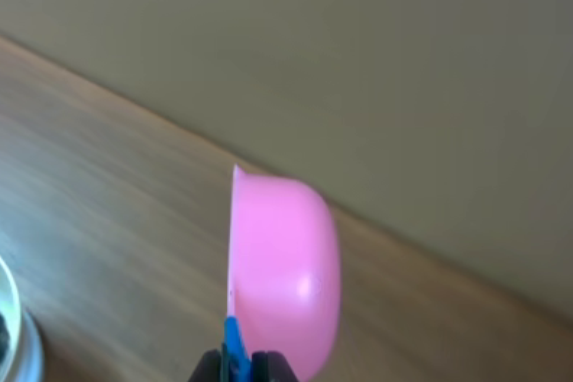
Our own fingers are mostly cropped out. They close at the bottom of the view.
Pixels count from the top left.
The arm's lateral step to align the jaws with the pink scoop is 1 cm right.
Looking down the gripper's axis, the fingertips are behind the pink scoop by 4 cm.
